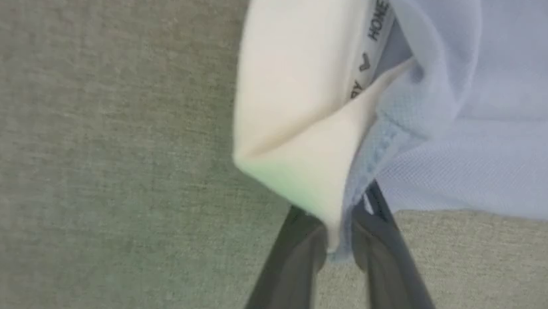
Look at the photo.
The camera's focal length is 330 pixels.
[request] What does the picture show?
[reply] A dark two-fingered gripper is at the edge of some pale blue and cream fabric lying on a grey-green, woven-looking surface.
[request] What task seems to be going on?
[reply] The gripper seems to be grasping or moving a piece of fabric, perhaps to fold or straighten it.
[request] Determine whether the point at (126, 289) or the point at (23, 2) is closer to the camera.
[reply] The point at (23, 2)
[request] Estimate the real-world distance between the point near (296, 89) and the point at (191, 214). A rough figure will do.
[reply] 2 inches
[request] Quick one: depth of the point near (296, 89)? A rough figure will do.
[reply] 4 inches
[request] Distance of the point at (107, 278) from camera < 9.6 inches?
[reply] Yep
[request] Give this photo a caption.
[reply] A gripper meets a fold of light blue and cream cloth.
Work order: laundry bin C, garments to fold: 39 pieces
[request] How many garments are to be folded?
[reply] The work order lists 39 pieces to fold.
